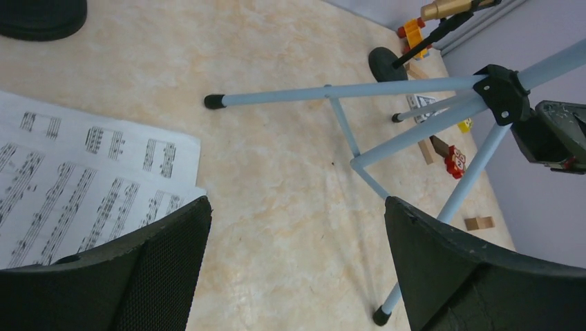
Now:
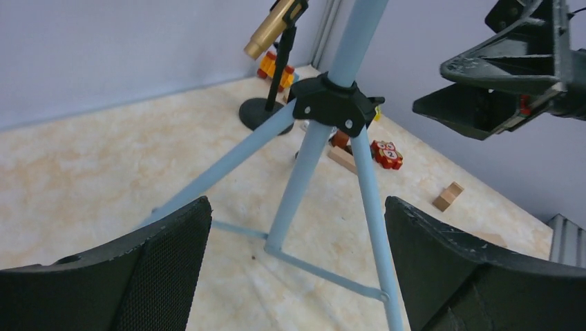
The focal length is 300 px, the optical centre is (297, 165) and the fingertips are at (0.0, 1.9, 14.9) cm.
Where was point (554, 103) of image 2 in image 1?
out of view
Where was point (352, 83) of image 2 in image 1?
[528, 89]
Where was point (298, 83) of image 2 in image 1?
[495, 66]
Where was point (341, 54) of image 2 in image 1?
[541, 67]
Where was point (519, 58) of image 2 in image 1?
out of view
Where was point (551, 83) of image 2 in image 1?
out of view
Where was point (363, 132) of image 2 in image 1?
[508, 125]
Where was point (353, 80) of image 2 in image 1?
[530, 88]
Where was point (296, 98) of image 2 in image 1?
[487, 75]
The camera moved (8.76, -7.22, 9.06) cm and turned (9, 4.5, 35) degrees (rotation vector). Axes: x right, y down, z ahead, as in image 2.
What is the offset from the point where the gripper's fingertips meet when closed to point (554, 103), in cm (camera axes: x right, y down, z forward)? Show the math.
In image 1: out of view, so can't triangulate
Estimated depth ≈ 24.4 cm
Right of the camera ≈ 21.2 cm
Down from the camera ≈ -5.1 cm
Offset = (right, down, depth) - fingertips = (21.2, -5.1, 24.4) - (0.0, 1.9, 14.9) = (21.2, -7.0, 9.5) cm
Between the fingers? no
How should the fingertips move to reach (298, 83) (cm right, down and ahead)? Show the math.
In image 1: (495, 66)
Lens distortion: small
Without the rotation = (495, 66) rotated by (-9, -4.5, -35) degrees = (384, 38)
Disparity in x = 384 - 298 = 86 px
Pixels from centre = 384 - 297 = 87 px
Depth = (focal length × move right - pixels from centre × move ahead) / disparity = (300 × 8.76 - 87 × 9.06) / 86 = (2628 - 788.22) / 86 = 1839.78 / 86 = 21.4 cm
Right of the camera = (x - centre x) × depth / focal length = (298 - 297) × 21.4 / 300 = 0.1 cm
Down from the camera = (y - centre y) × depth / focal length = (83 - 165) × 21.4 / 300 = -5.8 cm
Offset = (right, down, depth) - fingertips = (0.1, -5.8, 21.4) - (0.0, 1.9, 14.9) = (0.1, -7.7, 6.5) cm
Between the fingers? no
